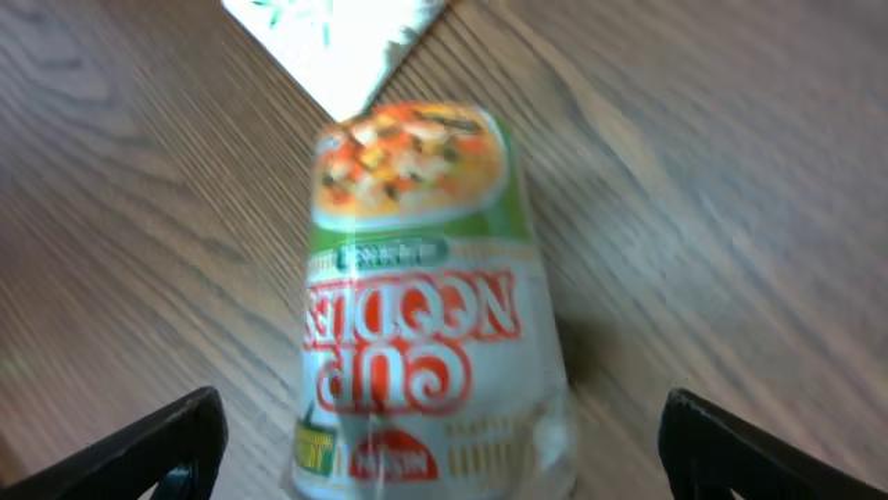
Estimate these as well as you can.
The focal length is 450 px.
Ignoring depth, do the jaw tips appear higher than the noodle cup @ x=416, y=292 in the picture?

nope

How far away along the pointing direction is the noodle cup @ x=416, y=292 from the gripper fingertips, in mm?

about 26 millimeters

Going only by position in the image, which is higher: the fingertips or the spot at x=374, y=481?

the fingertips

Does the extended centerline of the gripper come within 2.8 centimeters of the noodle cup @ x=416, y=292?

yep

